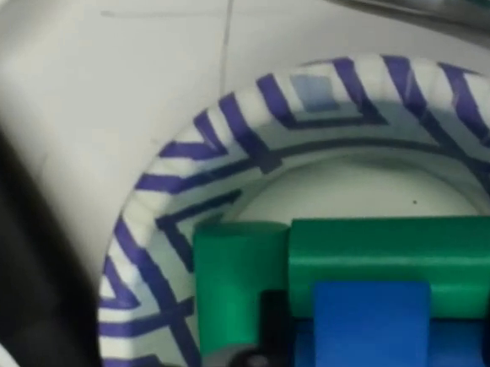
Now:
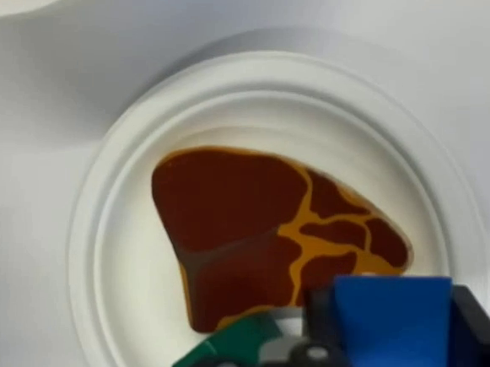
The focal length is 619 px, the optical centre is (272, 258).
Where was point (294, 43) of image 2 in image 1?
out of view
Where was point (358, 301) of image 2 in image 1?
moved
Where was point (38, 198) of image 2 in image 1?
out of view
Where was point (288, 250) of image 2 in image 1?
out of view
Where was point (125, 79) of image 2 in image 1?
out of view
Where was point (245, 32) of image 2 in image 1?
out of view
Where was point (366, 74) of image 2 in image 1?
out of view
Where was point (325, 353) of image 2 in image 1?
on the gripper
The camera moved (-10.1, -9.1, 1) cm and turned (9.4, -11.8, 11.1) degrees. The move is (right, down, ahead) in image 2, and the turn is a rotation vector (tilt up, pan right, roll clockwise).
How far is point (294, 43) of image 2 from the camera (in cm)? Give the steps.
Same point in image 1: out of view, so can't triangulate
Estimated depth ≈ 21.1 cm
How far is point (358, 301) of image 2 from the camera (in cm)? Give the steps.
Same point in image 1: it moved, so can't triangulate
Estimated depth ≈ 15.6 cm
